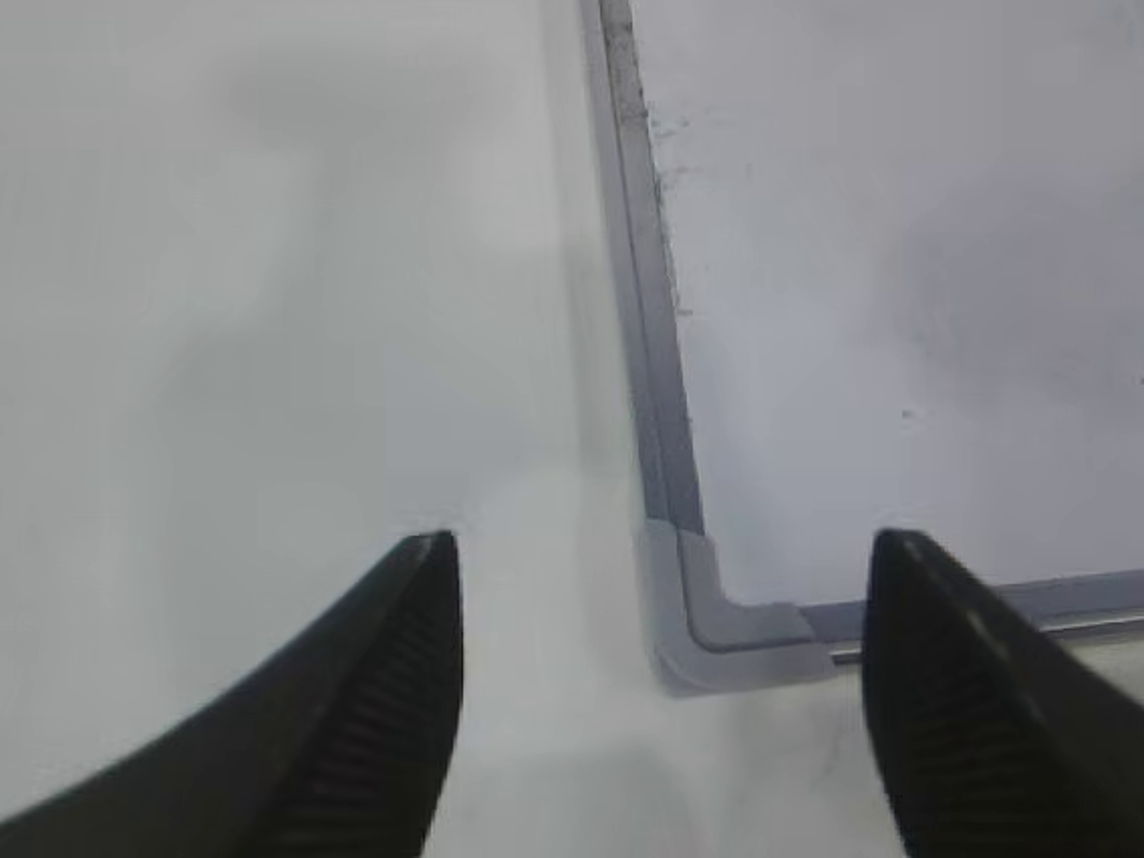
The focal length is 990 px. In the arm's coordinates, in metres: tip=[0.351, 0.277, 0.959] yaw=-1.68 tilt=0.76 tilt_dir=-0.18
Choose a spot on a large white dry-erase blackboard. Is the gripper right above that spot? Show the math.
Large white dry-erase blackboard: at (945, 295)
Going straight down, the gripper lands at: (616, 685)
Offset right in the picture ≈ 0.104 m
Offset up in the picture ≈ 0.119 m
Picture right, in the arm's axes = (cos(yaw), sin(yaw)) = (cos(-1.68), sin(-1.68)) = (-0.109, -0.994)
Picture up, in the arm's axes = (-sin(yaw), cos(yaw)) = (0.994, -0.109)
Move = offset right × picture right + offset up × picture up = 0.104 × (-0.109, -0.994) + 0.119 × (0.994, -0.109) = (0.107, -0.116) m
Goal = tip + move = (0.351, 0.277) + (0.107, -0.116) = (0.458, 0.161) m
Length of the move = √(0.107² + (-0.116)²) = 0.158 m
Lined up (within 0.02 m)? 0.158 ≥ 0.02, so no
